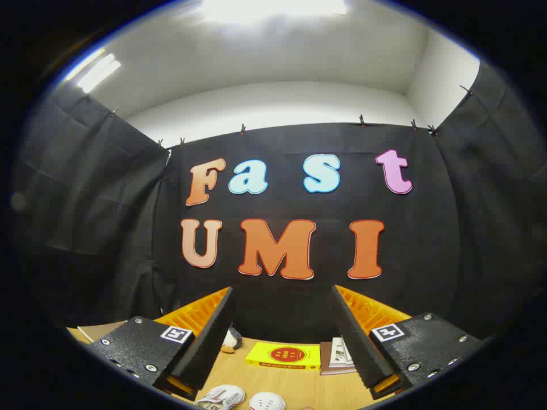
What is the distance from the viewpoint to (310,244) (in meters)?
0.835

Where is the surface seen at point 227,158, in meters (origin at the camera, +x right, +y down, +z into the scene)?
(-0.302, -0.346, 1.155)

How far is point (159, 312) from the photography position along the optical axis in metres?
0.926

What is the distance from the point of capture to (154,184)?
3.995 feet

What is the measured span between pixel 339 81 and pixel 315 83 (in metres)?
0.351

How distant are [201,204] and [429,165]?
1.414 meters

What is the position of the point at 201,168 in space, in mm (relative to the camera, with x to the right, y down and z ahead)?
(-492, -285, 1188)

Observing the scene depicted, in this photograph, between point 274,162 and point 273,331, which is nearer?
point 273,331

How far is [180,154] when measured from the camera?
1.335 m

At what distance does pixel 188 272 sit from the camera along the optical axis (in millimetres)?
996

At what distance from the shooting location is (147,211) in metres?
1.124

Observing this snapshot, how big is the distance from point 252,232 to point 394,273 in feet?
2.448

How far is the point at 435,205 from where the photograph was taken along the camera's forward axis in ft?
2.363

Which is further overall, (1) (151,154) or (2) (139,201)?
(1) (151,154)

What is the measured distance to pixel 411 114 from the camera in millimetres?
1563

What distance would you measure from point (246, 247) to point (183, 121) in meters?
2.124

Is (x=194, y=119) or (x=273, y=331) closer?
(x=273, y=331)
